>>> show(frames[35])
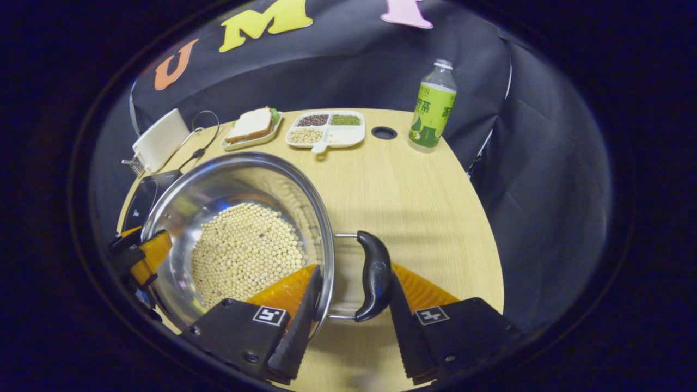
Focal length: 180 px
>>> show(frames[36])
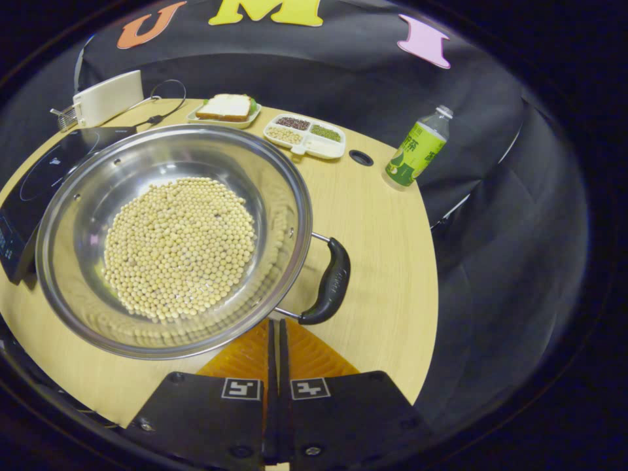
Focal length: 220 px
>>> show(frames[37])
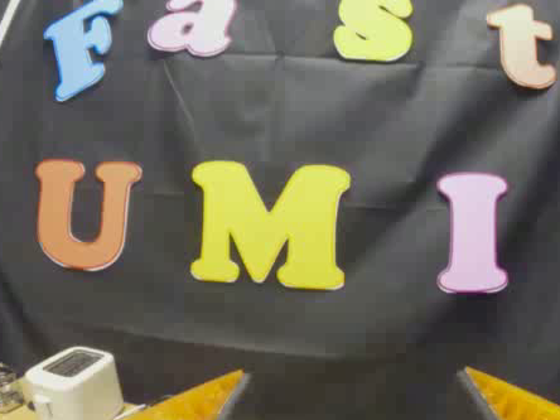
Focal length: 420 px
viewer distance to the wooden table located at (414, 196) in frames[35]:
25 centimeters.
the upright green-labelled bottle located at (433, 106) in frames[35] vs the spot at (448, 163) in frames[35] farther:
The spot at (448, 163) in frames[35].
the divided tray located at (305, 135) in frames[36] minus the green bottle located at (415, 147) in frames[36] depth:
8 centimeters.
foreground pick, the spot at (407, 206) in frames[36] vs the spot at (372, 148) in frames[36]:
The spot at (407, 206) in frames[36].
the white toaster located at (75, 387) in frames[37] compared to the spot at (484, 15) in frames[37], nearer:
The white toaster located at (75, 387) in frames[37].
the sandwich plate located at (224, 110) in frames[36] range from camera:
34 centimeters.
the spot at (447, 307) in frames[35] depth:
6 centimeters.
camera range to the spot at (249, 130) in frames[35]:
32 centimeters.
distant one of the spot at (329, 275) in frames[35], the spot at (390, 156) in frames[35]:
The spot at (390, 156) in frames[35].
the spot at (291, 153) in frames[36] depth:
35 centimeters.
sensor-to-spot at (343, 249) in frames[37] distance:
90 centimeters.
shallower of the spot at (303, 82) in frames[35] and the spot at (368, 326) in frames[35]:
The spot at (368, 326) in frames[35].
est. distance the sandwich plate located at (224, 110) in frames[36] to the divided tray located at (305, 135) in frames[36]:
18 centimeters.
